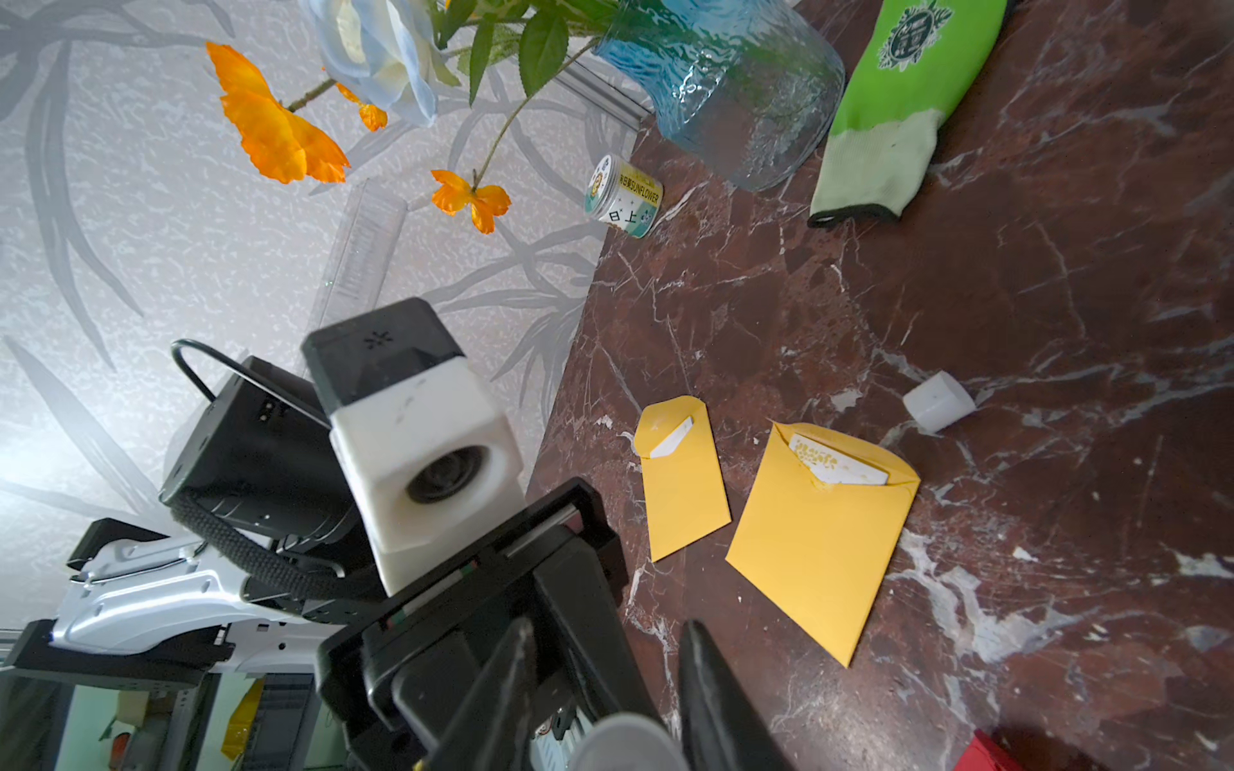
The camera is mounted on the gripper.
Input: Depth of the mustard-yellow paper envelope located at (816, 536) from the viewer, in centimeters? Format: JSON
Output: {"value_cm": 28.7}
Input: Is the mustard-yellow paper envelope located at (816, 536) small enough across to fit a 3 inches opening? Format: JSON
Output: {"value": false}
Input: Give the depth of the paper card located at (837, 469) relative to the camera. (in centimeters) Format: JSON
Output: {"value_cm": 28.5}
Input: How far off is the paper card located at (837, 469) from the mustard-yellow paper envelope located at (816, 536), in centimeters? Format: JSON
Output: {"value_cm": 4.4}
